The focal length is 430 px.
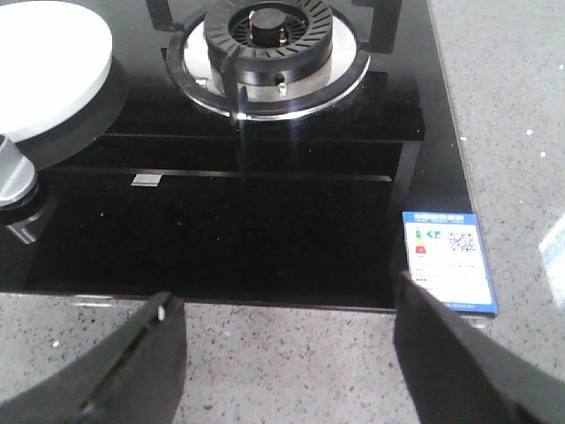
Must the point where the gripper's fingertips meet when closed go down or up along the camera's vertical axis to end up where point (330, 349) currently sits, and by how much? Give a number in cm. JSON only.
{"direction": "down", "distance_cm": 5.0}

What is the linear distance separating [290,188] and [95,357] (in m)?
0.229

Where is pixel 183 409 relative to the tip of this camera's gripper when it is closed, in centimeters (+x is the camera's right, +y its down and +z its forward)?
(-5.3, 7.7, 11.3)

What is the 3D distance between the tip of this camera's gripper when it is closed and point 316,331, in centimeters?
14.0

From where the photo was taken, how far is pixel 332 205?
0.963ft

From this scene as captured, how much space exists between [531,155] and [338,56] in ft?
0.554

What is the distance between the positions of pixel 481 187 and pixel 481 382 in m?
0.261

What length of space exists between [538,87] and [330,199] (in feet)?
0.699

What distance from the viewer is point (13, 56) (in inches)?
16.08

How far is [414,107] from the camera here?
0.347 m

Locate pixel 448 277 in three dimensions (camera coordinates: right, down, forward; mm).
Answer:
(99, 45, 258)

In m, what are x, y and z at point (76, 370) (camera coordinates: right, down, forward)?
(-0.036, 0.030, 0.078)

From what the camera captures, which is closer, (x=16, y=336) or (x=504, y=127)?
(x=16, y=336)

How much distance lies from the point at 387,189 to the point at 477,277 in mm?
79

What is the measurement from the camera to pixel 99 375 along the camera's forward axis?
2.97 inches

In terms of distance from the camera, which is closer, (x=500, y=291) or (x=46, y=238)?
(x=500, y=291)

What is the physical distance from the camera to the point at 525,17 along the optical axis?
424 mm

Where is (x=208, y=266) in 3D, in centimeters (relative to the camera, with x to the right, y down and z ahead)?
(-4.4, 4.0, 27.2)

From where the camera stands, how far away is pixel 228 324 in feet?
0.834

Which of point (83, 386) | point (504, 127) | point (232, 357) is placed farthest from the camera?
point (504, 127)

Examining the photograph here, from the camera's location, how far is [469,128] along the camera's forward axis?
0.339 m

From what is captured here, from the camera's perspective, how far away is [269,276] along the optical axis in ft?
0.870

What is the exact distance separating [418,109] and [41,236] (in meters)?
0.289

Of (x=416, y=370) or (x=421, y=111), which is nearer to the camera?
(x=416, y=370)

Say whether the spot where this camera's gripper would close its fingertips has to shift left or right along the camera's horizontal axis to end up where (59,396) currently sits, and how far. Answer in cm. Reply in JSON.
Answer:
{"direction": "left", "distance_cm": 3.8}

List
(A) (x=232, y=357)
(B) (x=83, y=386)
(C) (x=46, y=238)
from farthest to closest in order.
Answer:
(C) (x=46, y=238), (A) (x=232, y=357), (B) (x=83, y=386)

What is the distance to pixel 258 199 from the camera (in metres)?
0.299
